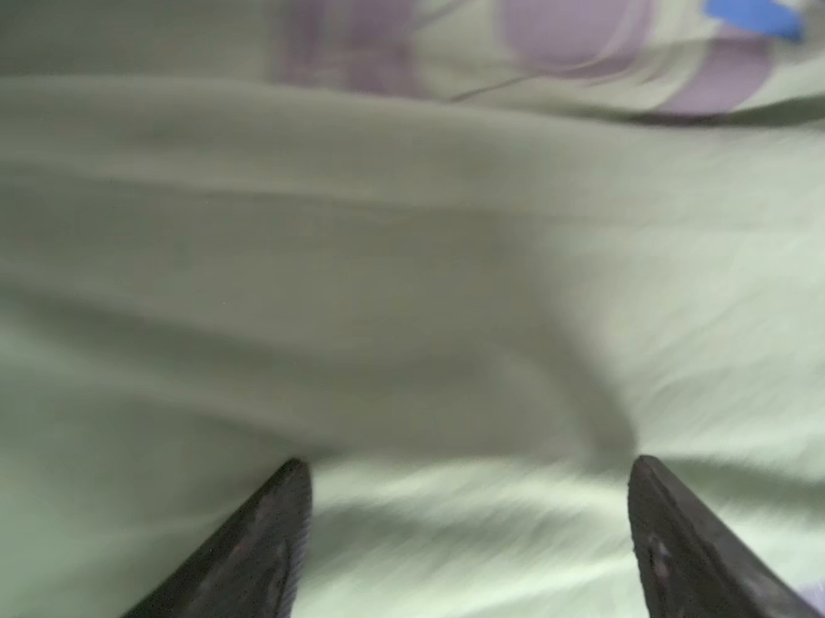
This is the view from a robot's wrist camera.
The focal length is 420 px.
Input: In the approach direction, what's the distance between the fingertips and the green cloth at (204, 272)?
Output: 17 mm.
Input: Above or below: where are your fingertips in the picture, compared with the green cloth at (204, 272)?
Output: Below.
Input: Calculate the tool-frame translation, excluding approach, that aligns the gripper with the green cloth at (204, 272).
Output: Left: 55 mm, up: 45 mm.
